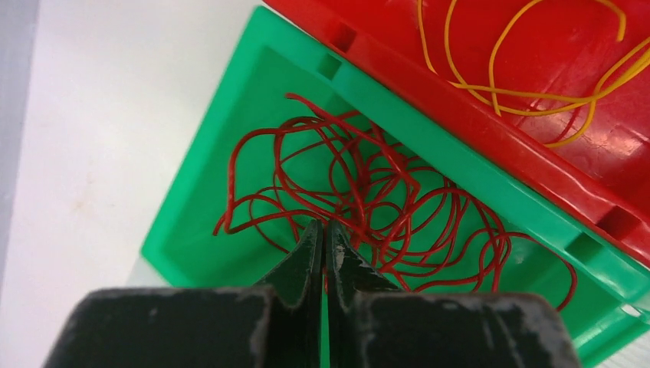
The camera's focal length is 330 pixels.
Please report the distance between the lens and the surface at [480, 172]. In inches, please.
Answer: 3.7 inches
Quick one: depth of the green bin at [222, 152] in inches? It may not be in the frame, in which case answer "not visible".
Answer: 5.3 inches
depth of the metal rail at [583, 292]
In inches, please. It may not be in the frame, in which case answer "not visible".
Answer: not visible
